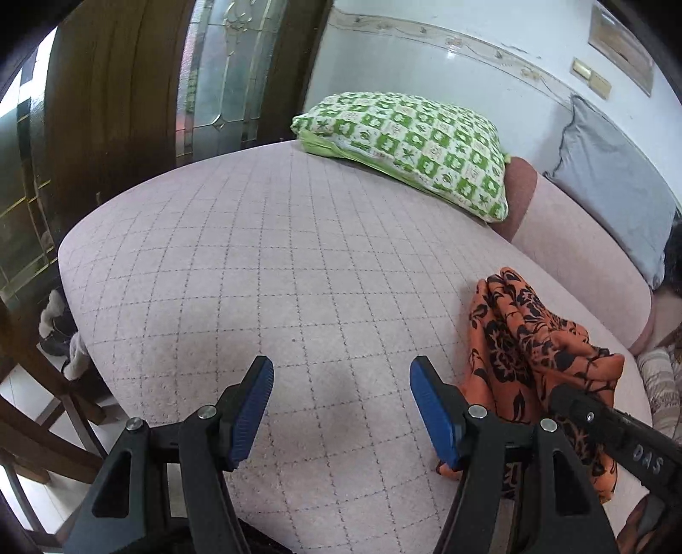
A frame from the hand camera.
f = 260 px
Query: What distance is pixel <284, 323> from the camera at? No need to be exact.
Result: 21 cm
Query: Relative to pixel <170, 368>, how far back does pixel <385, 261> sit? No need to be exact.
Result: 16 cm
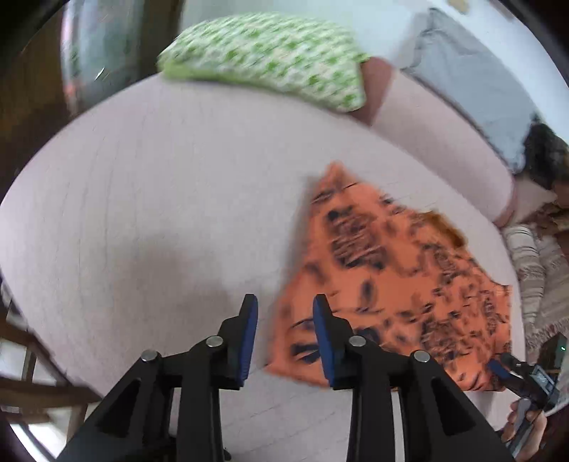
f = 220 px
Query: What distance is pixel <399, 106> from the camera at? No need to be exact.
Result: 47 cm
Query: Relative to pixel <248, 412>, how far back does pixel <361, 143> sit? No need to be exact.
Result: 29 cm
